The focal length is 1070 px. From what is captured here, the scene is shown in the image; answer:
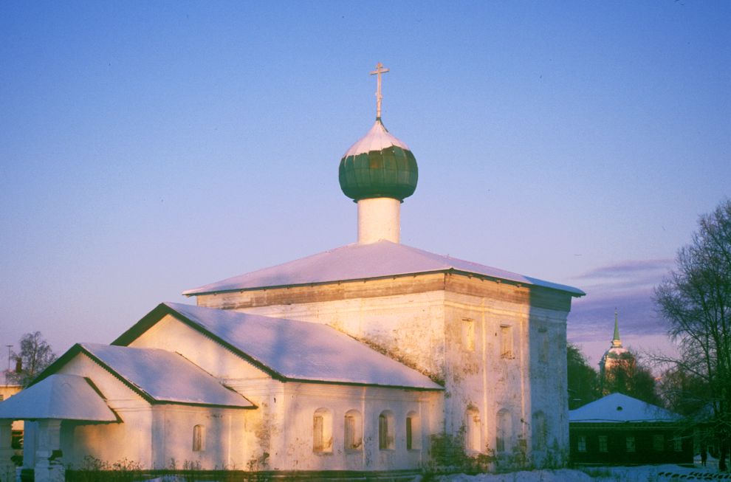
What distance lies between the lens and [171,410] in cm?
2050

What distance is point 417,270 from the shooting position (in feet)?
85.0

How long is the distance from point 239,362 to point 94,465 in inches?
143

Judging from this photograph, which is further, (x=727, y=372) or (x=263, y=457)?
(x=727, y=372)

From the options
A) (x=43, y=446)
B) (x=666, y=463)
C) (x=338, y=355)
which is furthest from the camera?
(x=666, y=463)

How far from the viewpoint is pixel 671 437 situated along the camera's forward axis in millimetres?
40812

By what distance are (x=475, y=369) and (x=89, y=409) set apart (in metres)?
9.90

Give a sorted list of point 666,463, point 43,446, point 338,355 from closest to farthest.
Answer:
1. point 43,446
2. point 338,355
3. point 666,463

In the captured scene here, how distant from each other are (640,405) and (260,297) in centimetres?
2005

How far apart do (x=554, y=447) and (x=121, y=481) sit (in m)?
13.5

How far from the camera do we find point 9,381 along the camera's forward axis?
56.3 metres

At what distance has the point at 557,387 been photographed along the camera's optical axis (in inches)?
1152

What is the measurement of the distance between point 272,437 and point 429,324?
579 cm

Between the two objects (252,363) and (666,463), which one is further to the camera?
(666,463)

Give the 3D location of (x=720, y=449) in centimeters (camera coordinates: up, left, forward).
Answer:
(-664, -1131, 3412)

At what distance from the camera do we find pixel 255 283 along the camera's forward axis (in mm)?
28734

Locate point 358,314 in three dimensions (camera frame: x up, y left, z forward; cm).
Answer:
(-185, 18, 2689)

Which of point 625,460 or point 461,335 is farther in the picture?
point 625,460

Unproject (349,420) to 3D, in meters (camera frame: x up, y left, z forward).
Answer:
(-3.90, 0.34, 23.27)

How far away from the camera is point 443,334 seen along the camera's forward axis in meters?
25.5

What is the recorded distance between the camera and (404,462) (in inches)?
958

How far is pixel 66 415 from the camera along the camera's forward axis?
2002 cm

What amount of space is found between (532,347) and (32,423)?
1300cm
